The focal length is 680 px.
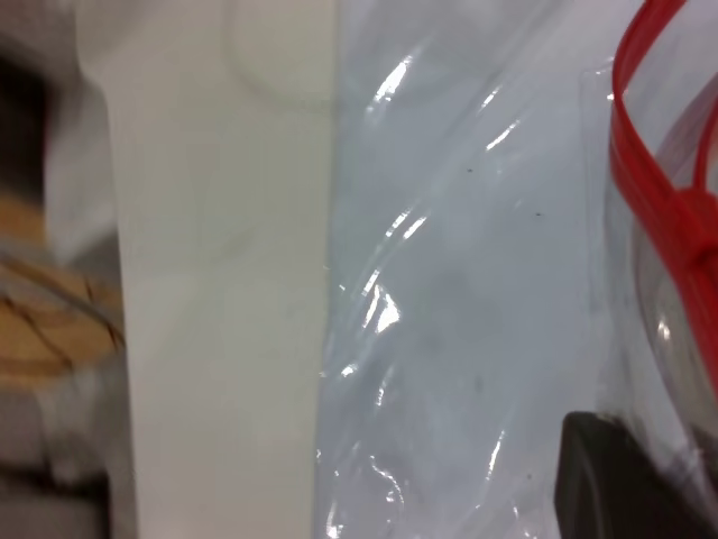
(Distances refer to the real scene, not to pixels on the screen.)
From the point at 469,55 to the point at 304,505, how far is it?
0.193 m

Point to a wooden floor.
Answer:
(44,327)

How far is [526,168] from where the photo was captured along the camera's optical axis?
0.242 m

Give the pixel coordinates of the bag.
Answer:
(471,281)

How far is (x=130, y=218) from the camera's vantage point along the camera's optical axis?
38.3 cm

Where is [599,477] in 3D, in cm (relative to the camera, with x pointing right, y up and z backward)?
(3.6, -3.0, -10.1)

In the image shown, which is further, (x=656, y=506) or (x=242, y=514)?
(x=242, y=514)

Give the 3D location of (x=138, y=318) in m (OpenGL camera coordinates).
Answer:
(-0.111, -0.022, -0.354)

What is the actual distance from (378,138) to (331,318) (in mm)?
82

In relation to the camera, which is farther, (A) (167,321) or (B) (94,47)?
(B) (94,47)

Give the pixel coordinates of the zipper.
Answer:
(656, 168)

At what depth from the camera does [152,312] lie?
35.0 centimetres

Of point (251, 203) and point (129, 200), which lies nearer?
point (251, 203)

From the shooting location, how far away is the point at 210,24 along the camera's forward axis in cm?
39.3

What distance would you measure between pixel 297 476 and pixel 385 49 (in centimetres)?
19.0

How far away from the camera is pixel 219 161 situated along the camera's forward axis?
1.164 ft

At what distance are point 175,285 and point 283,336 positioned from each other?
0.080m

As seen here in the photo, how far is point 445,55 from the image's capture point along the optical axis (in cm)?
29.1

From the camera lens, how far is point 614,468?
10.4 cm

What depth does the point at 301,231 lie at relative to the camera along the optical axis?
308 mm
